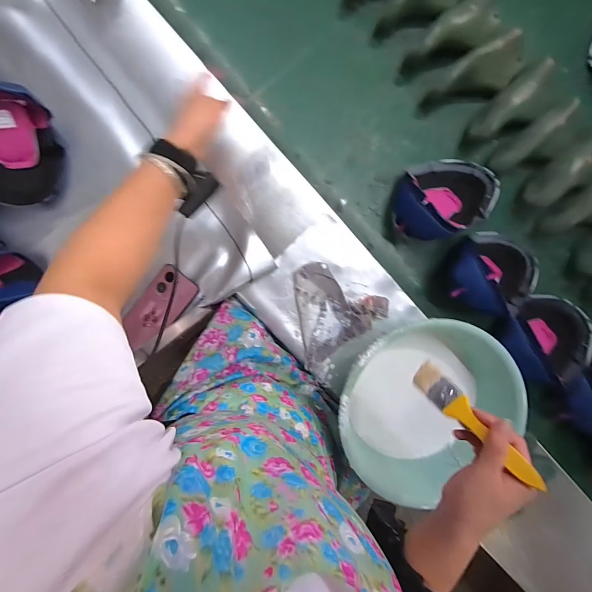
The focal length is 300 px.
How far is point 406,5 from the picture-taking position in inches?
20.91

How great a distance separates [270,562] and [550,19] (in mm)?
968

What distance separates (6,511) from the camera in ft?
0.365

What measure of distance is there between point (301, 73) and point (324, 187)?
0.232 meters

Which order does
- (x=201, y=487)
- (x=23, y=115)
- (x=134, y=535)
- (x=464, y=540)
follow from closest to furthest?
(x=134, y=535)
(x=201, y=487)
(x=464, y=540)
(x=23, y=115)

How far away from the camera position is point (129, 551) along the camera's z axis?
0.133 meters

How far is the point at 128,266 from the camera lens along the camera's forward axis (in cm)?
31.8

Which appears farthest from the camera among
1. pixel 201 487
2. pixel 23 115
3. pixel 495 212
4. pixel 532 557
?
pixel 532 557

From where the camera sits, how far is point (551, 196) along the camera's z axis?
0.570 m

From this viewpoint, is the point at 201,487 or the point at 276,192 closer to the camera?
the point at 201,487

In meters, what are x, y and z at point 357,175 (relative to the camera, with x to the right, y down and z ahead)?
(0.123, -0.240, 0.599)

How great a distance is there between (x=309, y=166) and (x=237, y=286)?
0.281 metres

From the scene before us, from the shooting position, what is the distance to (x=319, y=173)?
602 mm

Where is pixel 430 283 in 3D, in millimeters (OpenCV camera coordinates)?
(275, -26, 612)

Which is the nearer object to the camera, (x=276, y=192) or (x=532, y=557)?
(x=276, y=192)

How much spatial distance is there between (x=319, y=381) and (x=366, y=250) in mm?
274

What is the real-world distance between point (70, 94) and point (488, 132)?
2.393ft

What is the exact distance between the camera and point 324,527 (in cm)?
19.9

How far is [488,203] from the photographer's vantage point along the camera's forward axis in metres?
0.539

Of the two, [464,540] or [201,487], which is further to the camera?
[464,540]

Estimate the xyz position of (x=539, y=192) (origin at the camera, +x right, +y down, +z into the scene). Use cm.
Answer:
(46.4, -19.7, 57.3)

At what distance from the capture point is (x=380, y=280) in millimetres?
585

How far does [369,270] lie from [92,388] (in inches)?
19.62
